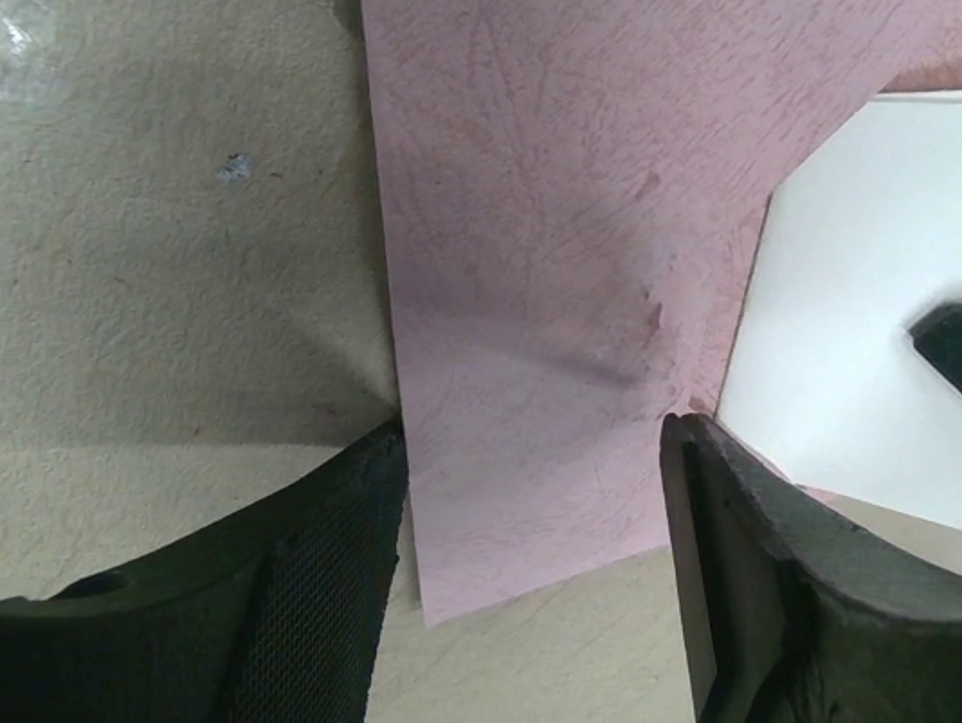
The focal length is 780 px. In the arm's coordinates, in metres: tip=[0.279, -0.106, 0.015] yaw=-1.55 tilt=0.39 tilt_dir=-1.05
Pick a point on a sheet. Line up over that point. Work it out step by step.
Sheet: at (955, 201)
Going straight down, the gripper lands at: (537, 402)
Error right in the picture ≈ 0.084 m
Error up in the picture ≈ 0.034 m
Picture right, in the arm's axes = (cos(yaw), sin(yaw)) = (cos(-1.55), sin(-1.55)) = (0.021, -1.000)
Picture up, in the arm's axes = (-sin(yaw), cos(yaw)) = (1.000, 0.021)
Move = error right * picture right + error up * picture up = 0.084 * (0.021, -1.000) + 0.034 * (1.000, 0.021) = (0.036, -0.083) m
New position = tip + move = (0.279, -0.106) + (0.036, -0.083) = (0.315, -0.189) m
Distance to move = sqrt(0.036^2 + (-0.083)^2) = 0.090 m
Lined up before moving (within 0.02 m)? 0.090 >= 0.02, so no
